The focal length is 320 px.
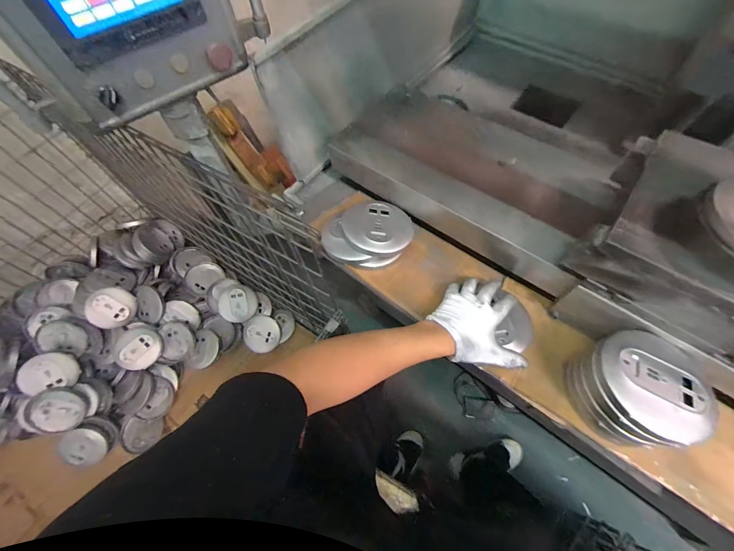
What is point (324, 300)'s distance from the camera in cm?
84.7

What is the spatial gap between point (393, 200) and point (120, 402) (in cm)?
99.8

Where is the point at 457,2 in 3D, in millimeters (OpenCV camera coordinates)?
(231, -696, 804)

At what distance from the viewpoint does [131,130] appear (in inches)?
24.06

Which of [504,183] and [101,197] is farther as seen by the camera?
[101,197]

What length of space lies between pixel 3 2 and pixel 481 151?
66.9 cm

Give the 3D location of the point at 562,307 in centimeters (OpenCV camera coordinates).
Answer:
(31.6, 5.1, 50.8)

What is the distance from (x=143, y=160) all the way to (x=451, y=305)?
747mm

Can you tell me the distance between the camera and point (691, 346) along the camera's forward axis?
410 millimetres

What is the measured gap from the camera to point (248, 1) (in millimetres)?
510

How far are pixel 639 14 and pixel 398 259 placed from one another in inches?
31.86

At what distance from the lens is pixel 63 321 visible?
878 millimetres

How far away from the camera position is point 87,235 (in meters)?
1.06

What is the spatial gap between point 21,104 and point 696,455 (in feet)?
3.41

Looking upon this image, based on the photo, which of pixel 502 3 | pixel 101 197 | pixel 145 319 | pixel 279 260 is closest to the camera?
pixel 279 260

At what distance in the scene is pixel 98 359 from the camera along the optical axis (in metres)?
0.93

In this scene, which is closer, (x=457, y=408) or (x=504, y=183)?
(x=504, y=183)

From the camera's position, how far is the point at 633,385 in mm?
383

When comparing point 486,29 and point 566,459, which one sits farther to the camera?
point 566,459

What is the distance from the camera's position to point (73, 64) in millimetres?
430

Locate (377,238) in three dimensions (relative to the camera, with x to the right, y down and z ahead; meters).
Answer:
(0.018, -0.064, 0.547)

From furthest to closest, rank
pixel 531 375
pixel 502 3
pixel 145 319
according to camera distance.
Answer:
pixel 145 319, pixel 502 3, pixel 531 375

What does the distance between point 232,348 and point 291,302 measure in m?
0.27
